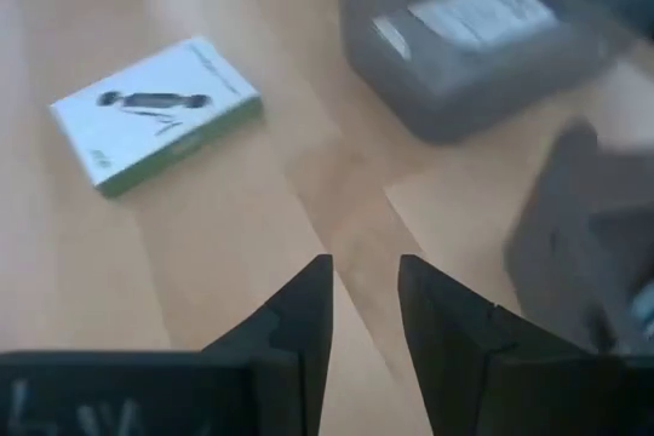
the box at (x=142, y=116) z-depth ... 253 mm
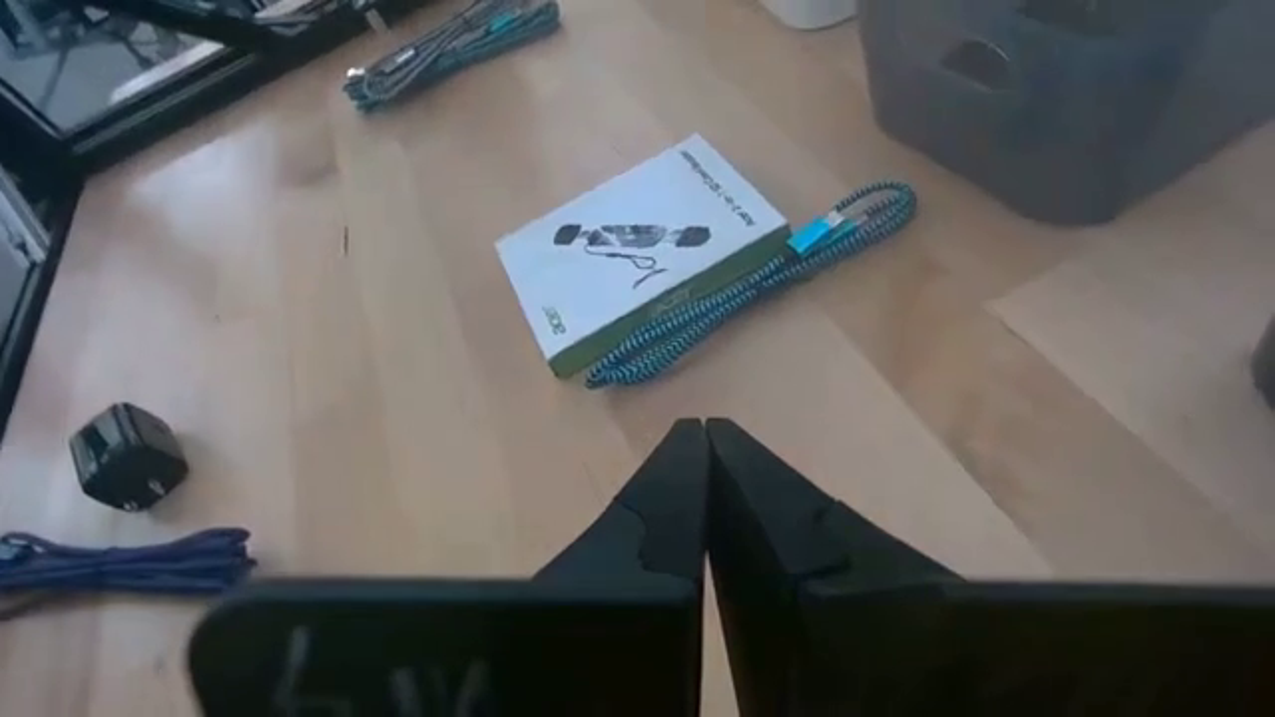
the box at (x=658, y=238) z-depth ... 289 mm
